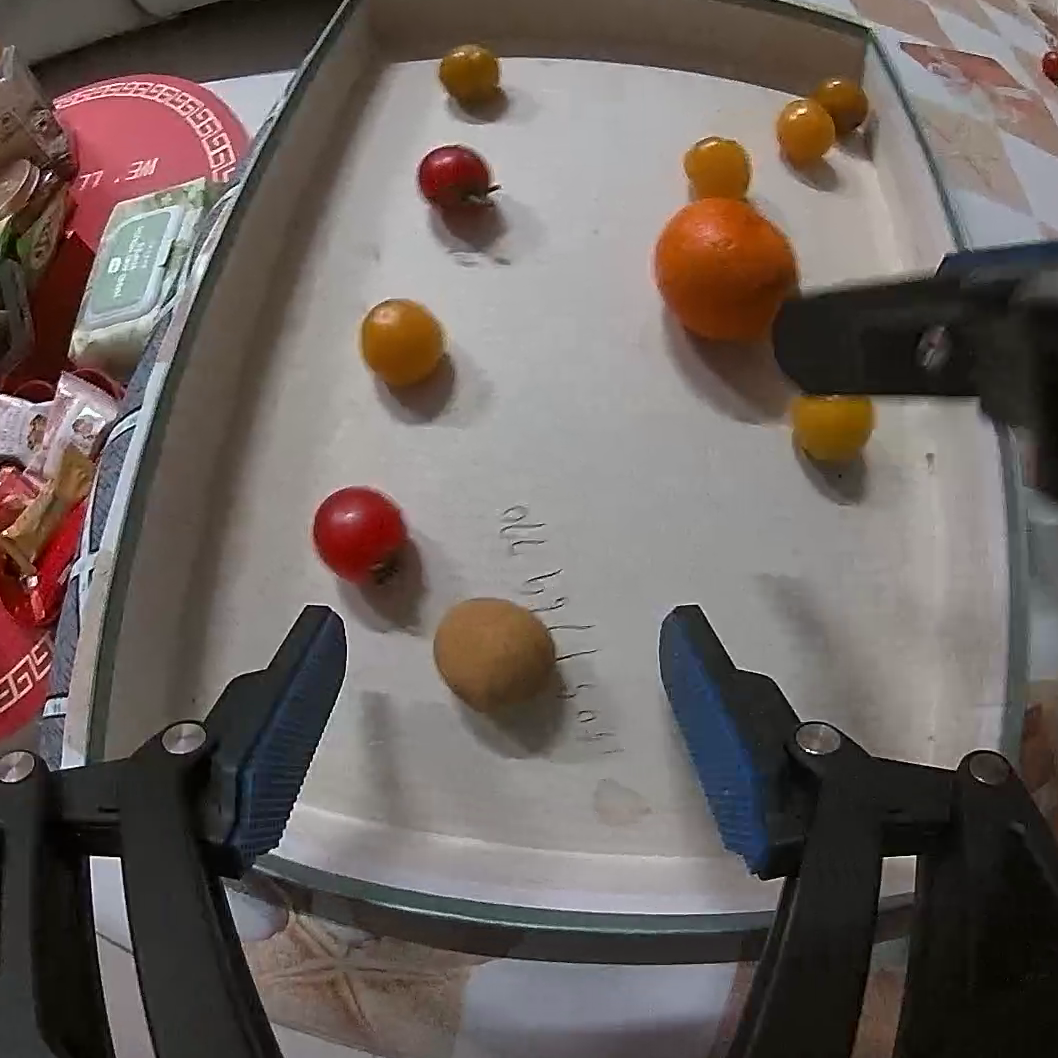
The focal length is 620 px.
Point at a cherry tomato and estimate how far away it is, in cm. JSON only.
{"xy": [359, 533], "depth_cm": 12.9}
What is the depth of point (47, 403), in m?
0.34
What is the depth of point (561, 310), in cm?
16.5
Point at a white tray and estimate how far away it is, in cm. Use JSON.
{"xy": [604, 470], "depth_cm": 15.0}
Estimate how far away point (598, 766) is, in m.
0.13
